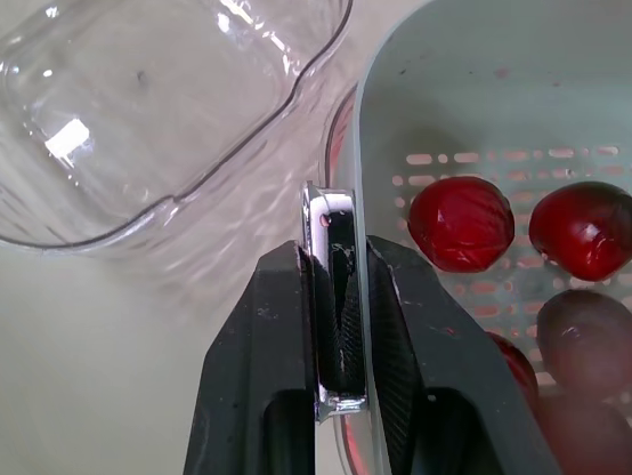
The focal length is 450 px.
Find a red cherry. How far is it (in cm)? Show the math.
Pixel: (460, 216)
Edges: (430, 185), (494, 259)
Size in pixels = sqrt((494 - 430)^2 + (259 - 185)^2) = 98 px
Real size ≈ 3.0 cm
Depth = focal length * real size / size in pixels = 450 * 3.0 / 98 = 13.8 cm
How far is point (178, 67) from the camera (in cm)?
21.4
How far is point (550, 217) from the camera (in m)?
0.141
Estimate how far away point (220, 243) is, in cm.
19.9
